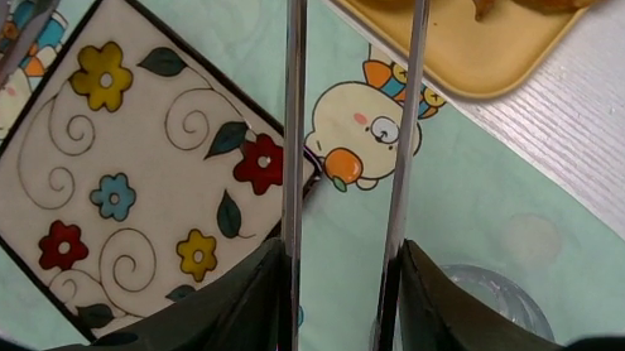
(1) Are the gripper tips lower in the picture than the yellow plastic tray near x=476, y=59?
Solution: yes
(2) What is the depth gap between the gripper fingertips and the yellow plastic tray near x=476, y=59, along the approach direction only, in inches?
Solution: approx. 6.8in
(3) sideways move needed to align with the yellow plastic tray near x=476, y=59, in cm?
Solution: 7.4cm to the right
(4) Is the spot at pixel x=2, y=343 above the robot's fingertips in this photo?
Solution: no
